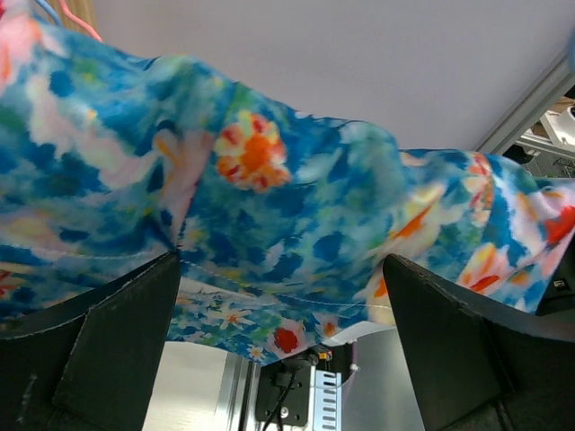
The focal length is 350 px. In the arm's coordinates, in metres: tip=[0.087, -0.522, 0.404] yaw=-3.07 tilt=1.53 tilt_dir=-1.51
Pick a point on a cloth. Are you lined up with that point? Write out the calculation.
Cloth: pixel (135, 159)
Where the gripper would land, going straight down: (284, 264)
Offset right in the picture: about -0.059 m
Offset up in the picture: about 0.007 m
Picture right, in the arm's axes = (cos(yaw), sin(yaw)) = (cos(-3.07), sin(-3.07)) = (-0.997, -0.072)
Picture up, in the arm's axes = (-sin(yaw), cos(yaw)) = (0.072, -0.997)
Move = offset right * picture right + offset up * picture up = -0.059 * (-0.997, -0.072) + 0.007 * (0.072, -0.997) = (0.059, -0.003) m
Target = tip + move = (0.087, -0.522) + (0.059, -0.003) = (0.146, -0.525) m
Distance to move = sqrt(0.059^2 + (-0.003)^2) = 0.059 m
Lined up (within 0.02 m)? 0.059 >= 0.02, so no
